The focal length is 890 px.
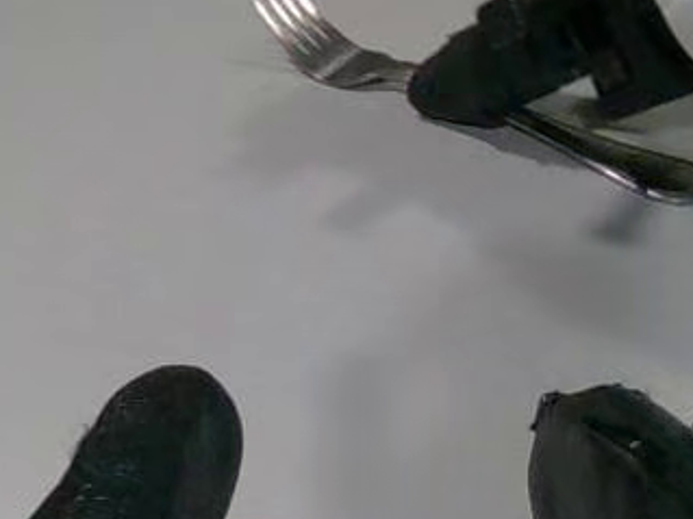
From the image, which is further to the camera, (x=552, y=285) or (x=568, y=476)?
(x=552, y=285)

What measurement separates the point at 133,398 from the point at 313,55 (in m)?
0.277

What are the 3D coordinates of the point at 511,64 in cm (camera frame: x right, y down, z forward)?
(4.8, -5.7, 26.9)

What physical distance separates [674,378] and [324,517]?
0.315 feet

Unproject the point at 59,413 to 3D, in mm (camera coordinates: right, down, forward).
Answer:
(-78, 42, 234)

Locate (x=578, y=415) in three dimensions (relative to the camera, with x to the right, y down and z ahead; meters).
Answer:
(0.023, 0.016, 0.089)

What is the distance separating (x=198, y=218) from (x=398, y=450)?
0.111 m

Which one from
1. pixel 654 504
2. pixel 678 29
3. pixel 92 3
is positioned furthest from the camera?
pixel 92 3

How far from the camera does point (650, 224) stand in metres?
0.266

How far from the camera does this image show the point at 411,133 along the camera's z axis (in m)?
0.308

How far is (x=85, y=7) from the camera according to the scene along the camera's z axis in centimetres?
39.9

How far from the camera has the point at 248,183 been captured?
0.298 metres

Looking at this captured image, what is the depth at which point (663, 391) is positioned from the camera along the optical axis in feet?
0.733

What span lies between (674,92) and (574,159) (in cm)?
4.8

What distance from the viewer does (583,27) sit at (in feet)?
0.821

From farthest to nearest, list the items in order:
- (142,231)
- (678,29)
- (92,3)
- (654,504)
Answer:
1. (92,3)
2. (142,231)
3. (678,29)
4. (654,504)

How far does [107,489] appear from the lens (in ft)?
0.226

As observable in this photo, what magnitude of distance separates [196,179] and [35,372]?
0.090 meters

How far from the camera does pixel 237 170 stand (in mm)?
304

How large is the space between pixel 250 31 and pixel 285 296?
15.0 centimetres

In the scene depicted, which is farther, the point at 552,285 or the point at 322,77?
the point at 322,77

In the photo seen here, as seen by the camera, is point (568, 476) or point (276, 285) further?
point (276, 285)

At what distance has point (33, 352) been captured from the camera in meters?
0.251
